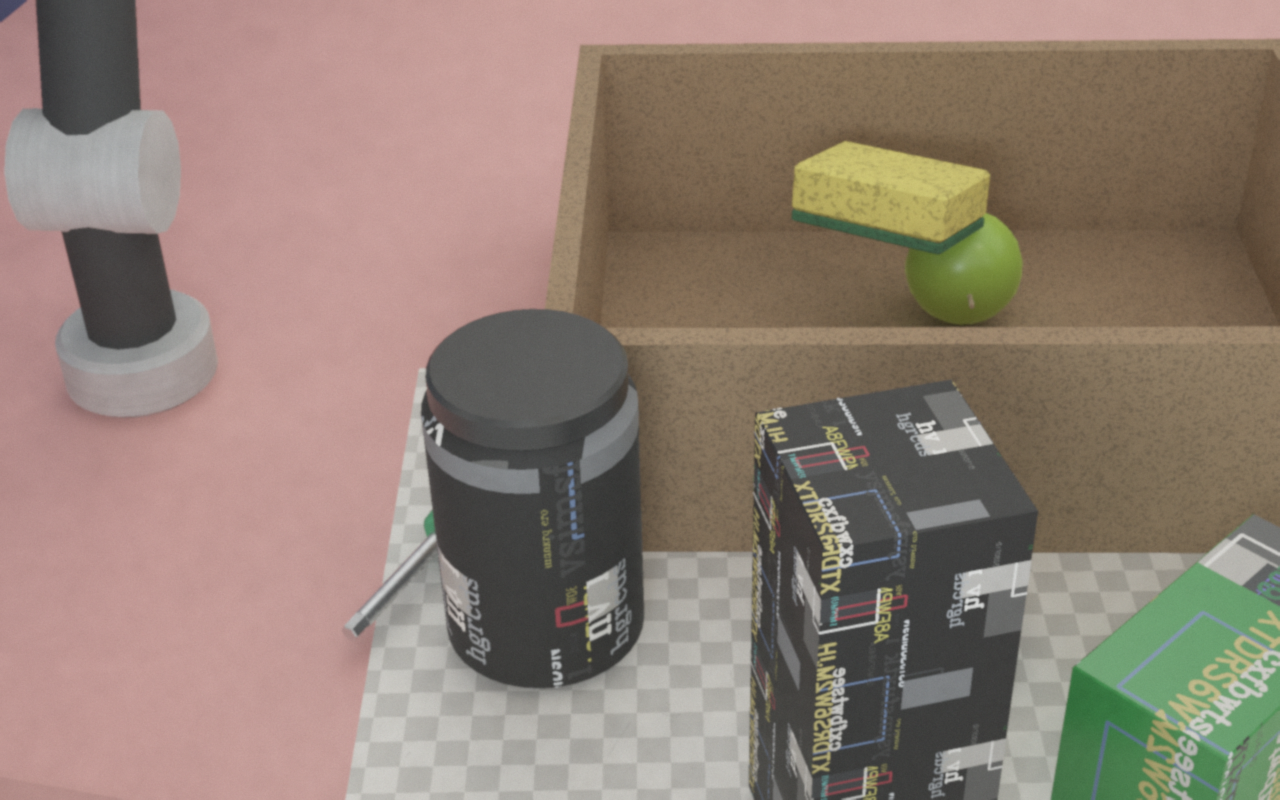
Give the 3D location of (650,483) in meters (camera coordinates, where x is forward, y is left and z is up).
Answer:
(0.828, -0.005, -0.039)

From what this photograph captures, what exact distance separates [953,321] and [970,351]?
0.205 metres

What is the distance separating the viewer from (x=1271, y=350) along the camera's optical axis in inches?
30.44

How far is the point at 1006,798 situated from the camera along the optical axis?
72.7cm

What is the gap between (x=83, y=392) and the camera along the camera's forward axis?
942 millimetres

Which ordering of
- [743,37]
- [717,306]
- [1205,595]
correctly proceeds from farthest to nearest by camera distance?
[743,37], [717,306], [1205,595]

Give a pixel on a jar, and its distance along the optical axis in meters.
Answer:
[536, 496], 0.711 meters

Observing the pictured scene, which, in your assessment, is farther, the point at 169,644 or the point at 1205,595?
the point at 169,644

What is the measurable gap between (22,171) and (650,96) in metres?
0.349

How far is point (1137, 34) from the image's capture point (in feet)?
4.237

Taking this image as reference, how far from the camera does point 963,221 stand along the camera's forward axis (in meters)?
0.928

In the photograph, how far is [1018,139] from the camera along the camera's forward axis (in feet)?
3.403

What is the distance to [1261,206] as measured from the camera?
1019 mm

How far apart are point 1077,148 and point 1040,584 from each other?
32.0 cm

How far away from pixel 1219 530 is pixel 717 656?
24.4 cm

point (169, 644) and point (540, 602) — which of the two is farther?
point (169, 644)

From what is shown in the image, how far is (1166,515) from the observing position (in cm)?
83.0

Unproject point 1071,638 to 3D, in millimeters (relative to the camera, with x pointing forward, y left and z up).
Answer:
(800, -192, -106)
